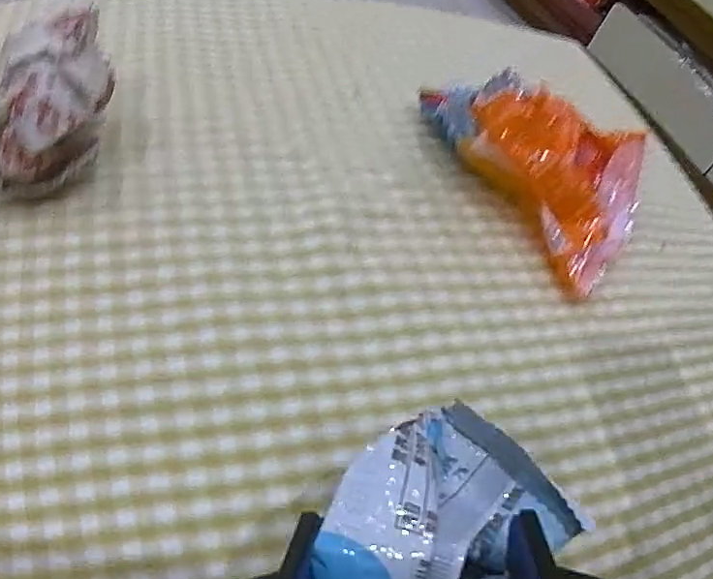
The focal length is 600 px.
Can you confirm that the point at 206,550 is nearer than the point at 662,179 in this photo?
Yes

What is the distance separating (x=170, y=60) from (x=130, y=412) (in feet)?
0.68

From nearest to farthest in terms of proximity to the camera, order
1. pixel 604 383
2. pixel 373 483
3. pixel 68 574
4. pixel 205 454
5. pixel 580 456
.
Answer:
pixel 373 483 → pixel 68 574 → pixel 205 454 → pixel 580 456 → pixel 604 383

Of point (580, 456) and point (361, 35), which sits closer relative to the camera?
point (580, 456)

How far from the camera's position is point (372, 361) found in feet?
0.71

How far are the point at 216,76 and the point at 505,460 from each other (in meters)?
0.26

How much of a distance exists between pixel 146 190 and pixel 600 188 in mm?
221

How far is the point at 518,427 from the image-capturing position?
0.21 m

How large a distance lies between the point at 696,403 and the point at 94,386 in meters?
0.26

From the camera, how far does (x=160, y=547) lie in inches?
6.20

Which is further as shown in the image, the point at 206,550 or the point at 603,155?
the point at 603,155

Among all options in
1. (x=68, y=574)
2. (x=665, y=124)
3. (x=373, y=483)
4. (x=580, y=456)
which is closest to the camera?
(x=373, y=483)

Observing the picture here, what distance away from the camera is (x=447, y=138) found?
12.31 inches

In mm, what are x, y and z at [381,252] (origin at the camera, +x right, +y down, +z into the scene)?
(10, -16, 250)

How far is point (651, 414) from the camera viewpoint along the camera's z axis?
23.5 cm

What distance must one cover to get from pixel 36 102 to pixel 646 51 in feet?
4.64

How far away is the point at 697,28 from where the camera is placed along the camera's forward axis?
43.60 inches

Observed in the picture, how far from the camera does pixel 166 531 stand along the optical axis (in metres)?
0.16

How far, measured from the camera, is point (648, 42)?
48.28 inches

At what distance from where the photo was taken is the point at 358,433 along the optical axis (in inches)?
7.77

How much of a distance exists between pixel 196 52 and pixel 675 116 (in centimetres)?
125.9

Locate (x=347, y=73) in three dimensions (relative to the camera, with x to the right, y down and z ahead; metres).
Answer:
(-0.007, -0.126, 0.331)

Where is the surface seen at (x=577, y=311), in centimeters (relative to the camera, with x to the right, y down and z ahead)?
(10.1, 0.8, 26.1)
